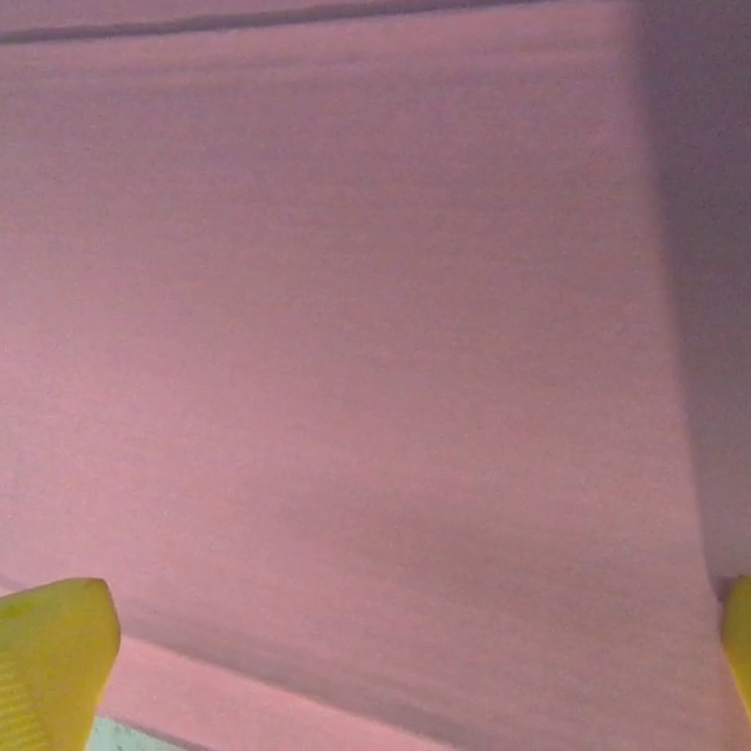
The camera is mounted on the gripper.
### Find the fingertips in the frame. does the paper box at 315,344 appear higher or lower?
Higher.

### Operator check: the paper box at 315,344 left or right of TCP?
Left.

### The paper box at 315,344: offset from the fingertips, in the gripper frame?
2.0 cm to the left / 2.5 cm up / 4.3 cm forward.

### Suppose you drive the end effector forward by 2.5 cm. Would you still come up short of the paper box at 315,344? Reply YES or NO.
YES.

